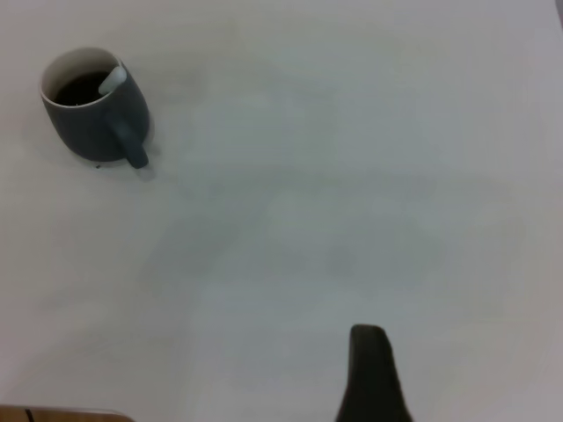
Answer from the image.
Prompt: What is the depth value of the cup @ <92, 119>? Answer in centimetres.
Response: The cup @ <92, 119> sits about 52.9 cm away.

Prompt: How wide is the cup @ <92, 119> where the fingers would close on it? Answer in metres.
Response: The cup @ <92, 119>: about 0.095 m.

